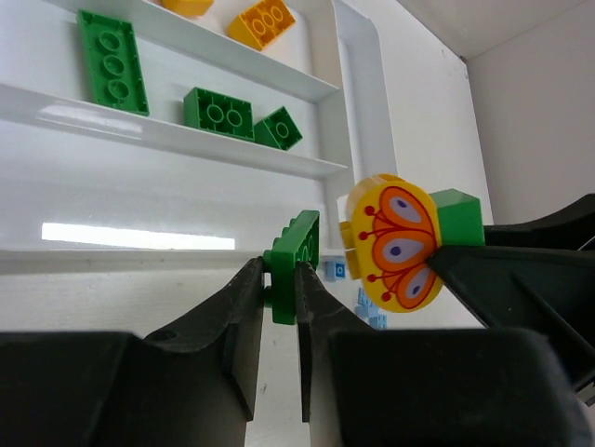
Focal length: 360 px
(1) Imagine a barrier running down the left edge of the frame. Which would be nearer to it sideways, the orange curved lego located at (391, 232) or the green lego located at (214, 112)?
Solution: the green lego
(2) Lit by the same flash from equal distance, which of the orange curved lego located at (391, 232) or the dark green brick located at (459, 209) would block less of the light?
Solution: the dark green brick
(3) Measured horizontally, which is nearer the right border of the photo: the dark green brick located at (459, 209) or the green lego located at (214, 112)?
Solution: the dark green brick
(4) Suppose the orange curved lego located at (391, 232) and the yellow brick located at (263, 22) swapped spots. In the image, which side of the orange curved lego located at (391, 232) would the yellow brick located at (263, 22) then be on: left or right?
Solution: right
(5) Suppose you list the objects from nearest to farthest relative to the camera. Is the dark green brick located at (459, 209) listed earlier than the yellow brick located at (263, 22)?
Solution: yes
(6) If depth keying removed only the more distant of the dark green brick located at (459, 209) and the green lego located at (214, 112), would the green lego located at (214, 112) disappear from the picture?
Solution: yes
